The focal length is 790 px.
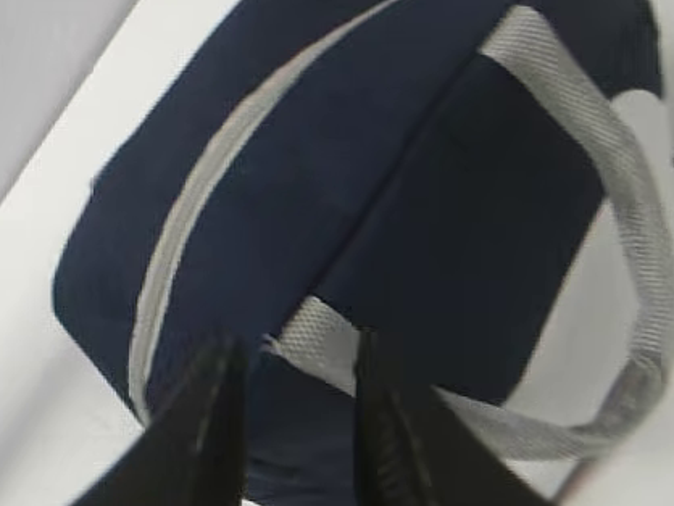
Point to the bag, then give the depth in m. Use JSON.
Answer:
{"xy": [397, 158], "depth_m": 0.241}

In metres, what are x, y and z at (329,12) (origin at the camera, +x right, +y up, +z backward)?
(-0.003, 0.088, -0.285)

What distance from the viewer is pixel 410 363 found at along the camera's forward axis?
0.251 meters

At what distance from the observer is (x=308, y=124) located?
255 millimetres

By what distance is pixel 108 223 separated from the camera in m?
0.289

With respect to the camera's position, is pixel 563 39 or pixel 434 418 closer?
pixel 434 418

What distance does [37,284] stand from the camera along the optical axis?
70.9 cm

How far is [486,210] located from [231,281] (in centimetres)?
8.5

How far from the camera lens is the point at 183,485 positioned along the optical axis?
0.260 ft

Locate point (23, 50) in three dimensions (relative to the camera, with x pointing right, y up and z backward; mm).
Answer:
(-323, 209, -800)

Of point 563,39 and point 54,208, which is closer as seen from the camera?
point 563,39

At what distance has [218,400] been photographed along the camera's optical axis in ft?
0.316

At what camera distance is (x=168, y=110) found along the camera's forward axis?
0.965ft

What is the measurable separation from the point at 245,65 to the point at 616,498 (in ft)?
0.803

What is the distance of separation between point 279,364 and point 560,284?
11.3cm

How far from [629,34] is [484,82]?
7.5 centimetres

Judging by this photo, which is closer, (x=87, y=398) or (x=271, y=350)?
(x=271, y=350)

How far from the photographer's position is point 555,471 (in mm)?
366
